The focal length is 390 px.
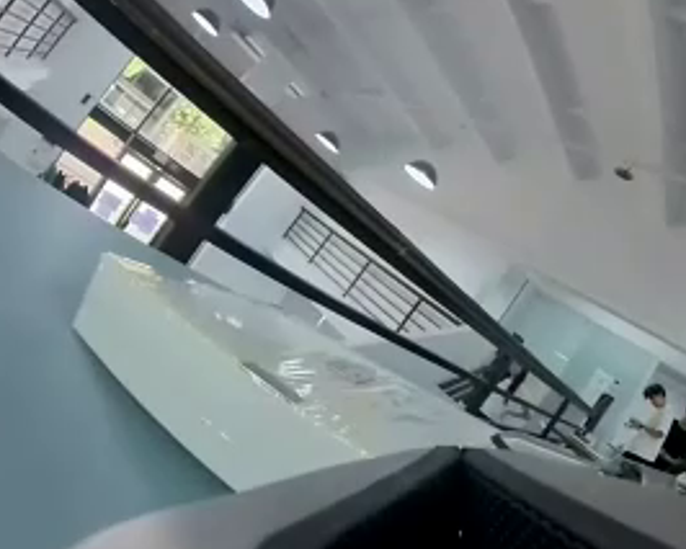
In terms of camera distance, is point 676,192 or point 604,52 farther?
point 676,192

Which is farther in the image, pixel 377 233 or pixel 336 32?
pixel 336 32

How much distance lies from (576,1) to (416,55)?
8.171 ft

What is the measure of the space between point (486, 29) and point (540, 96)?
1.02 metres

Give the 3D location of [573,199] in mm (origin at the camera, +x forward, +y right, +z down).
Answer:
(4828, 3252, -1100)

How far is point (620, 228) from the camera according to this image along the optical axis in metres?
4.25

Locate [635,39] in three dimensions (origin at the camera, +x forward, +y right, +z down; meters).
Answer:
(2.318, 2.319, -2.030)

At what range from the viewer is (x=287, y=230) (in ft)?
29.27

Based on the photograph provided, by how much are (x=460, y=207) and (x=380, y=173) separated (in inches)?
74.62

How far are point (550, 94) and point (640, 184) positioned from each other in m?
1.62

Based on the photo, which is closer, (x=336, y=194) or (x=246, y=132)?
(x=246, y=132)

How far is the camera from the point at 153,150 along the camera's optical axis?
23.320ft

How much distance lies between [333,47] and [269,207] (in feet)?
12.62

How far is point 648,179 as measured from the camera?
3.52 metres

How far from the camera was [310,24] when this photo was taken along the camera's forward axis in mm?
5308

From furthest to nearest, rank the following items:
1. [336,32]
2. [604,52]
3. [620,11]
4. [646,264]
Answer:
[336,32], [646,264], [604,52], [620,11]

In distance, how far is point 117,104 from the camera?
21.549 ft

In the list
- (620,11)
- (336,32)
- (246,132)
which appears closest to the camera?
(246,132)

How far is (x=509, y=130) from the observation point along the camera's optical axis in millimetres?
5001

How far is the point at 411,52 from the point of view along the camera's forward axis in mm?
4745

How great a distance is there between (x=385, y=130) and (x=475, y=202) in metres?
2.27

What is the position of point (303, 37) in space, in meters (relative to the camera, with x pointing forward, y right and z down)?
(5.764, -0.793, -3.726)

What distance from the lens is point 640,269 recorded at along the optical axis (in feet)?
12.83
